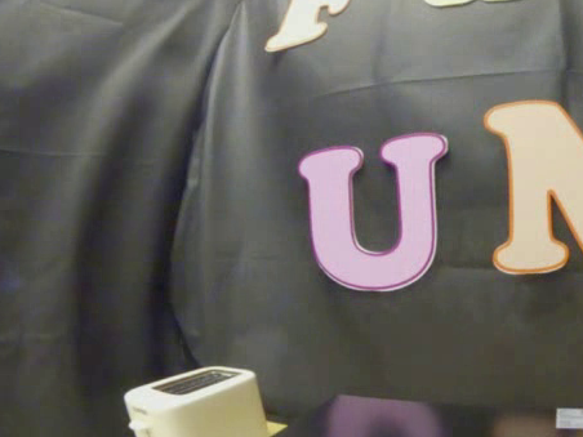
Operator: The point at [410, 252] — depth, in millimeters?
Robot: 733 mm
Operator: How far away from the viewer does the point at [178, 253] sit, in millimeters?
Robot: 1058 mm
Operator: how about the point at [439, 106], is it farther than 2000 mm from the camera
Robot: no
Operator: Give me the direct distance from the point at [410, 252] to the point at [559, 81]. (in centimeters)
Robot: 44.5 cm
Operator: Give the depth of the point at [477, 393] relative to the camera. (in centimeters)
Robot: 62.4 cm
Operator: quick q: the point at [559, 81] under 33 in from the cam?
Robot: yes
